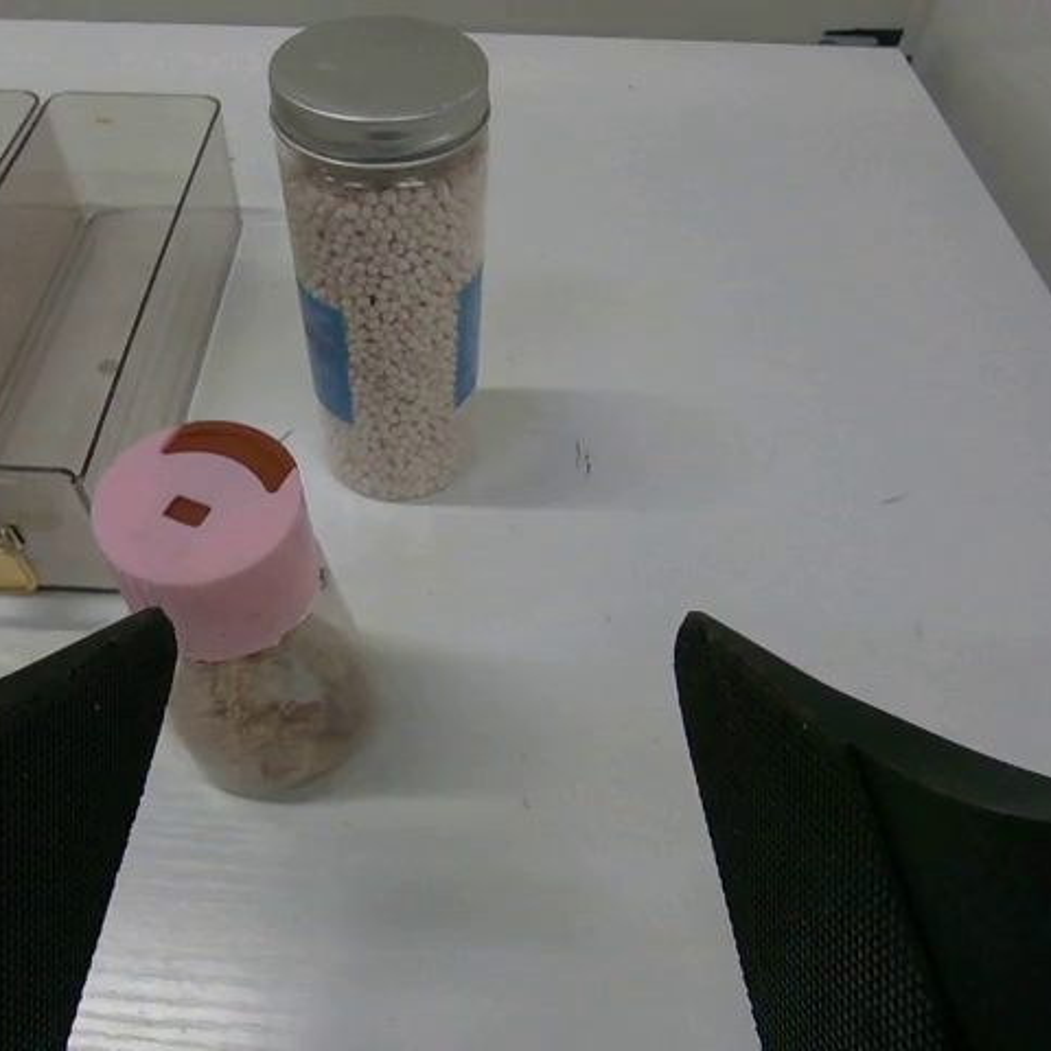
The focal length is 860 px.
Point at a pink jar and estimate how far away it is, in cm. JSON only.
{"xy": [200, 515], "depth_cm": 18.5}
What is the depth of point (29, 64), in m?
0.516
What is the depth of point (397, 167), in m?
0.214
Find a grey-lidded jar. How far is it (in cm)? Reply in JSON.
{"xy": [379, 99], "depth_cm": 20.9}
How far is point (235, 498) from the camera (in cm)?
18.8
